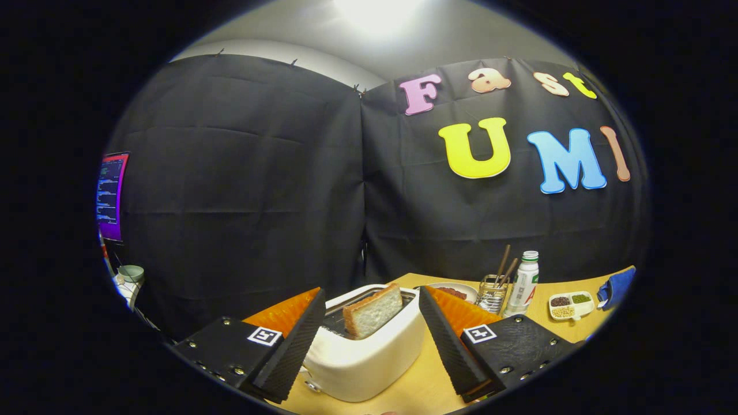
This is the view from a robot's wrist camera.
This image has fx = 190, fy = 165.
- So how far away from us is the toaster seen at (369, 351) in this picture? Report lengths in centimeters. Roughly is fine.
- 12 cm
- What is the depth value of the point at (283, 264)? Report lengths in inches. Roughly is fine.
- 27 in
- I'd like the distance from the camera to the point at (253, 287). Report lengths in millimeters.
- 579 mm
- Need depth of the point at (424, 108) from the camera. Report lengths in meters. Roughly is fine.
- 0.86 m
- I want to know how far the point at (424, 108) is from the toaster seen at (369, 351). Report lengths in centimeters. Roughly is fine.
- 113 cm
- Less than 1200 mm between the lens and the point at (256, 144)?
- yes
